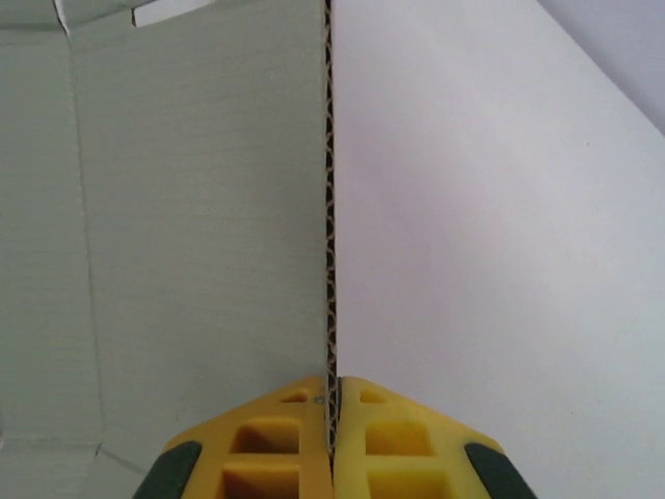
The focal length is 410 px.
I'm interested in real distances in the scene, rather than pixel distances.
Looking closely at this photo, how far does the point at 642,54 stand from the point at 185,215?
47.1 cm

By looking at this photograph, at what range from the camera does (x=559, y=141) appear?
0.339 metres

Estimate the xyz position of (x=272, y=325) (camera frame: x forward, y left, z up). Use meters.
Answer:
(0.128, 0.019, -0.024)

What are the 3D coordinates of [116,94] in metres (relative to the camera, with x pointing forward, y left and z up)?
(0.150, 0.081, 0.058)

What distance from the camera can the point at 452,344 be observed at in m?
0.231

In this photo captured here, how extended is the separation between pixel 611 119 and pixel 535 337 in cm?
25.6

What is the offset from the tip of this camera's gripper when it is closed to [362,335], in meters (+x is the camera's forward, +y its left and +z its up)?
(0.124, -0.014, -0.010)

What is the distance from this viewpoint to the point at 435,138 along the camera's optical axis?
296 millimetres

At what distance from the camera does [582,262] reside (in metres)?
0.288

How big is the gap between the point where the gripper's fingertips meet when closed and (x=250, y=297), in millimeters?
50

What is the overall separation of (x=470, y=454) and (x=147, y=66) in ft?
0.507

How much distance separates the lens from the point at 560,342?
9.97 inches

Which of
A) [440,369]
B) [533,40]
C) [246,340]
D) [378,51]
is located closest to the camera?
[246,340]

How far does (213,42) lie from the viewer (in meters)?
0.132

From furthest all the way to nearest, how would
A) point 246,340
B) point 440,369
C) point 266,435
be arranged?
point 440,369
point 246,340
point 266,435

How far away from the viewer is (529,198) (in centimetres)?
30.0

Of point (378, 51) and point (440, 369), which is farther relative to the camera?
point (378, 51)

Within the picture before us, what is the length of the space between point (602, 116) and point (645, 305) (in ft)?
0.611

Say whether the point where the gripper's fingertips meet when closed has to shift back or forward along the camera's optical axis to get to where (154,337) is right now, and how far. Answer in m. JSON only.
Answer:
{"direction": "forward", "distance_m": 0.049}

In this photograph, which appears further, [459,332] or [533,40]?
[533,40]

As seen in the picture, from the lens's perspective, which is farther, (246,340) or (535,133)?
(535,133)

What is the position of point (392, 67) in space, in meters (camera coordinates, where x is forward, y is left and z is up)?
(0.315, -0.045, 0.142)

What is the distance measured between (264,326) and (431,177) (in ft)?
0.623

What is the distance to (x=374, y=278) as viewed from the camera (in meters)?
0.234

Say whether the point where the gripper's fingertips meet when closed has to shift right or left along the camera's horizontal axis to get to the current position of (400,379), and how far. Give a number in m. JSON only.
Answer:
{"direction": "right", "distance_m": 0.034}

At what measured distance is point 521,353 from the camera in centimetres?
24.2

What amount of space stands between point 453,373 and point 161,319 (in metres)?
0.157
